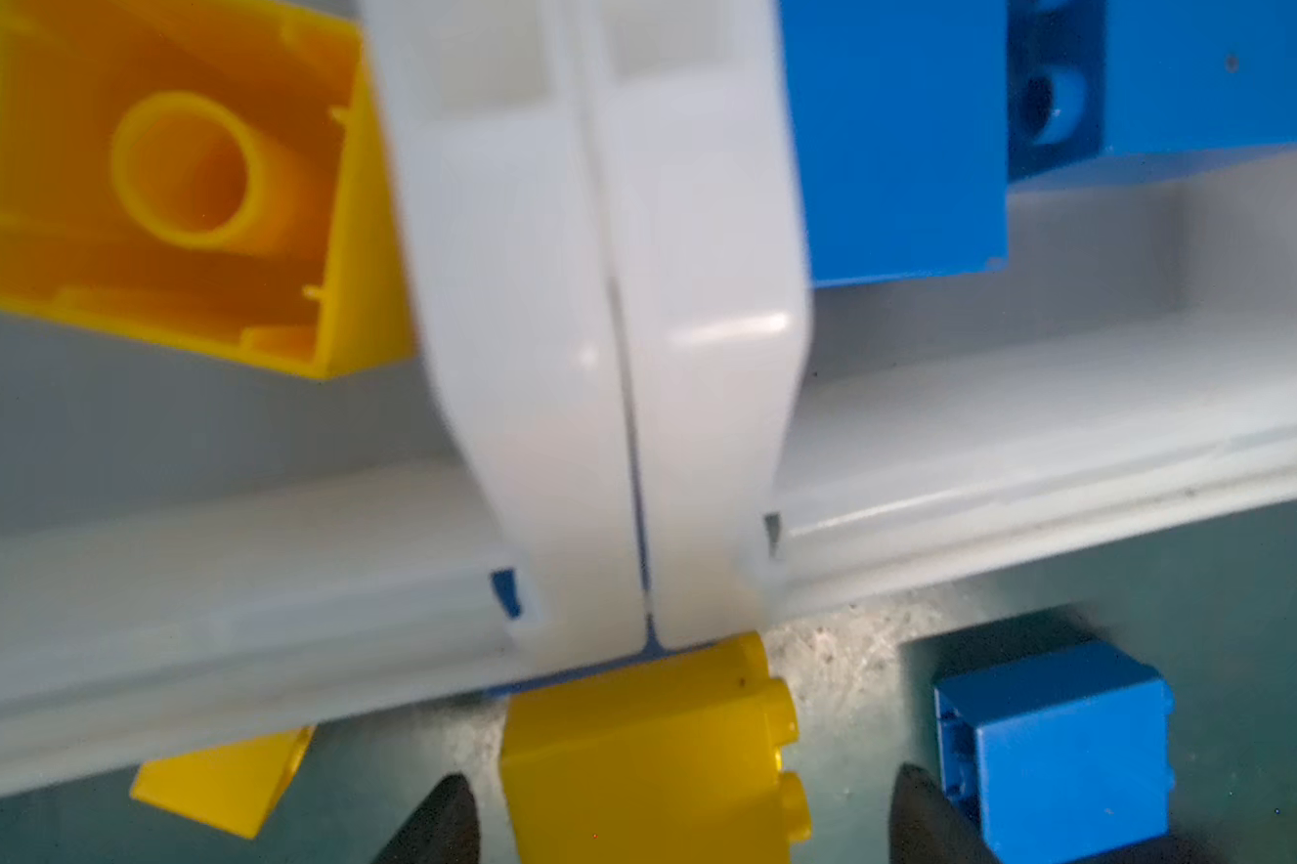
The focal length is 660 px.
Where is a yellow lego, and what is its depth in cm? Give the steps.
Location: (646, 791)
Edge pixels: (515, 835), (783, 766)
Size in pixels = √((783 − 515)² + (835 − 766)²) = 277 px
Physical size ≈ 3.8 cm
Distance from the camera = focal length × physical size ÷ size in pixels = 660 × 3.8 ÷ 277 = 9.1 cm
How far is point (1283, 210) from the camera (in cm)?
10.5
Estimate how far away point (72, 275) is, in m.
0.07
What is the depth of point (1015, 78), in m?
0.09
